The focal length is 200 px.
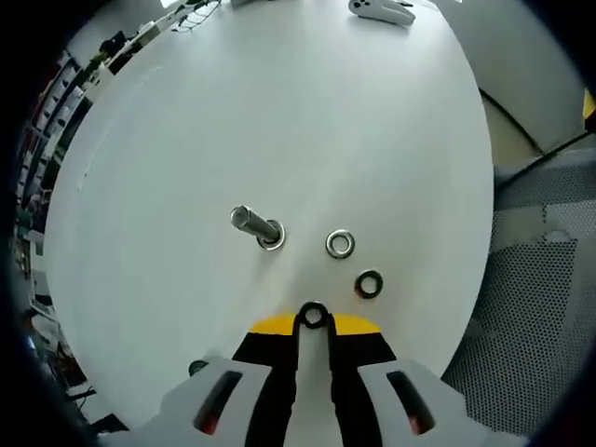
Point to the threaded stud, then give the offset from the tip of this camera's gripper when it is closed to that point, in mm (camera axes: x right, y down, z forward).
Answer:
[253, 225], offset (-23, -51, -38)

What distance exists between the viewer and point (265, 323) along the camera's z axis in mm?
89

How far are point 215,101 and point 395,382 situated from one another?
0.867 feet

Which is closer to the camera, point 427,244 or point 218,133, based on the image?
point 427,244

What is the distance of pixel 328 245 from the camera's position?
132mm

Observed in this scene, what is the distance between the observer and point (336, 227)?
0.443ft

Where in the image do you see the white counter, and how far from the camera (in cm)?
(279, 112), 15.6 cm

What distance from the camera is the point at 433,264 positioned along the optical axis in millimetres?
126

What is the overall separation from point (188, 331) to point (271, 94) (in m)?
0.231

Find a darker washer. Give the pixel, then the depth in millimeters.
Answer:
[368,284], 127 millimeters

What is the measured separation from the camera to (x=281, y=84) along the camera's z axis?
6.48 inches

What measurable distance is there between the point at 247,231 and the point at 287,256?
0.160ft

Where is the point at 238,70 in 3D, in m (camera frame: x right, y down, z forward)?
(-0.090, -0.197, 0.176)

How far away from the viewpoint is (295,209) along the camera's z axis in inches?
5.45

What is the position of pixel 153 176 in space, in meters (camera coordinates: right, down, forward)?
(-0.164, -0.054, 0.152)

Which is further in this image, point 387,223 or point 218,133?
point 218,133

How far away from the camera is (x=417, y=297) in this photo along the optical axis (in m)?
0.123

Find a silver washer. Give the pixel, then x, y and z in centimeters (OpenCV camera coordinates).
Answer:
(340, 244), at (2.0, 1.1, 13.3)

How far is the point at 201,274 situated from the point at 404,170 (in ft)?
0.587

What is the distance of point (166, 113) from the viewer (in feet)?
0.559
